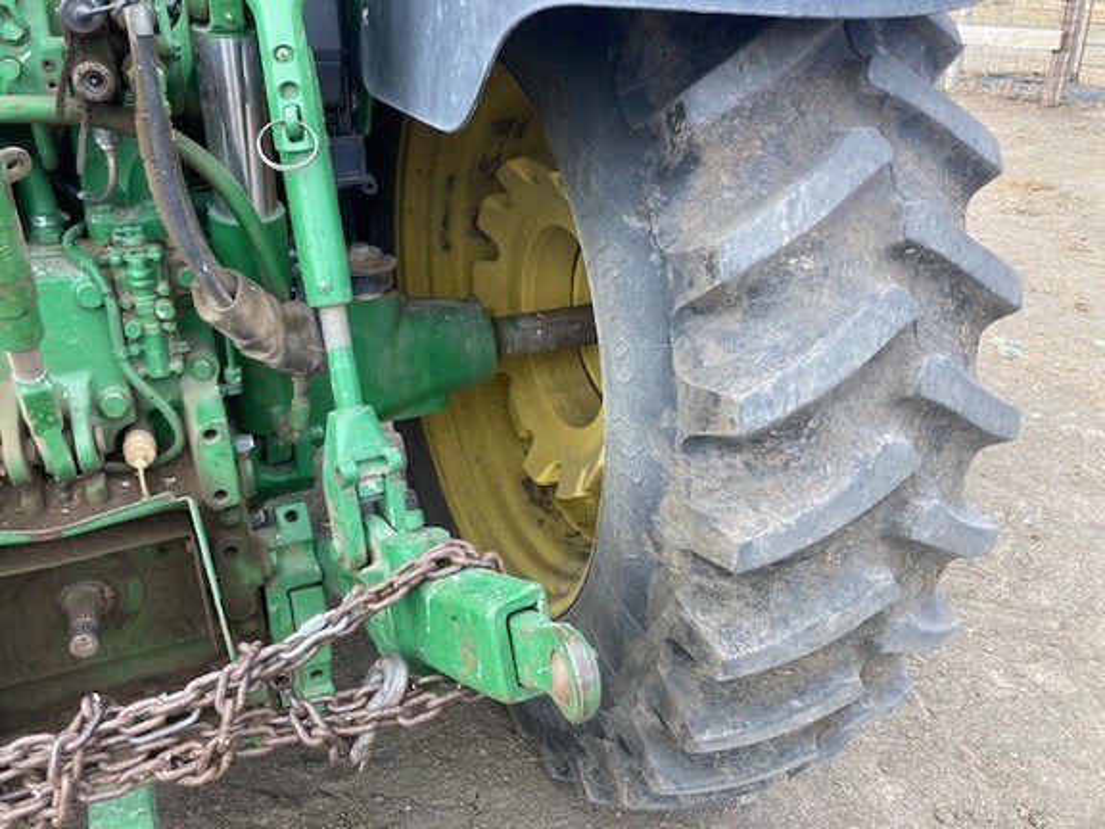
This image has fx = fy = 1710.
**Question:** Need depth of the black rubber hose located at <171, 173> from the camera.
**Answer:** 2.61 metres.

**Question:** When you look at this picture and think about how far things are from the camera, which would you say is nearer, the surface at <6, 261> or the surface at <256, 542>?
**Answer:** The surface at <6, 261>.

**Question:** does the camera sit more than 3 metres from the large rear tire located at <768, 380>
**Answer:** No.

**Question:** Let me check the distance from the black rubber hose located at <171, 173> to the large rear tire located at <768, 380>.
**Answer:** 0.96 metres.

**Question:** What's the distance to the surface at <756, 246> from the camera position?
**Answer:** 2.44 metres.

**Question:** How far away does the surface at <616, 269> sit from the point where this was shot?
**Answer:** 2.65 metres.

